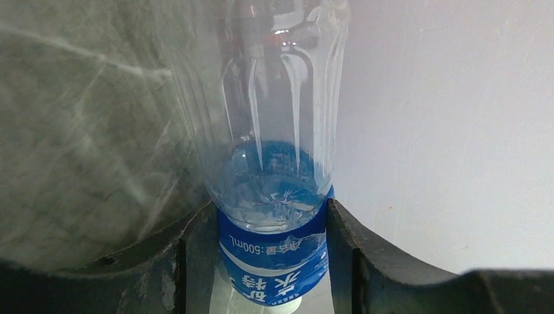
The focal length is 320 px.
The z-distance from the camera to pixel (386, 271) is 6.5 centimetres.
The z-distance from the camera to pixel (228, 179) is 15.1 centimetres.
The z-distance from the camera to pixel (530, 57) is 14.6 centimetres.
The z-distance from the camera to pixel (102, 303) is 5.0 centimetres.
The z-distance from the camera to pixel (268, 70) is 15.0 centimetres.
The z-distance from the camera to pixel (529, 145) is 17.4 centimetres.
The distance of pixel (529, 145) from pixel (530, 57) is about 5.4 centimetres.
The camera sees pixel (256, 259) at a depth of 13.3 centimetres.
